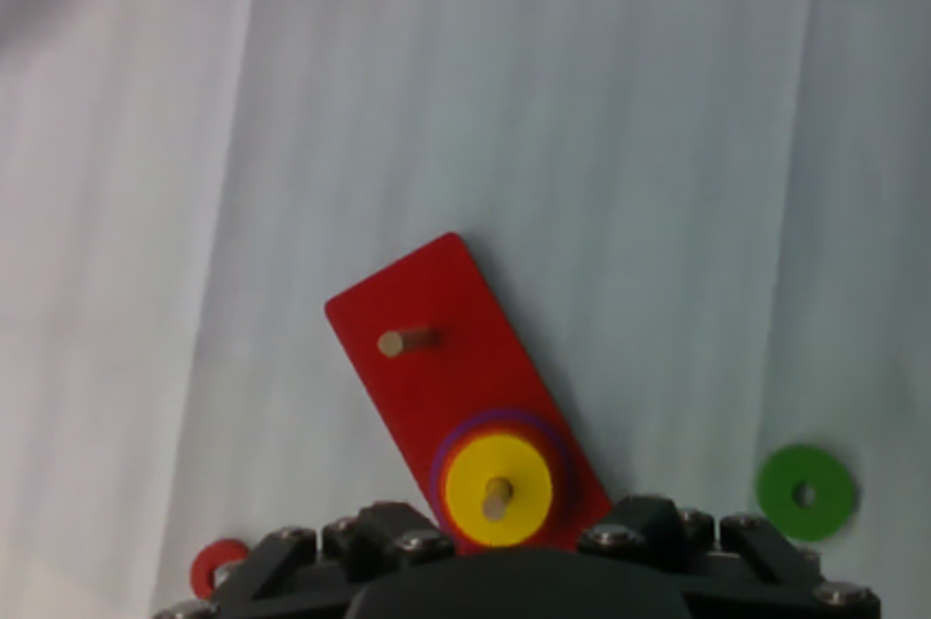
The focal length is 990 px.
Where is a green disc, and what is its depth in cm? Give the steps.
Location: (806, 492)
Opposite edges: (770, 456), (842, 527)
Apparent size = sqrt((842 - 770)^2 + (527 - 456)^2) = 101 px
True size: about 3.6 cm
Distance = focal length * true size / apparent size = 990 * 3.6 / 101 = 35.3 cm
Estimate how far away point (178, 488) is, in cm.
37.9
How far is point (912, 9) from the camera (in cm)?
38.7
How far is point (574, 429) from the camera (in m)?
0.38
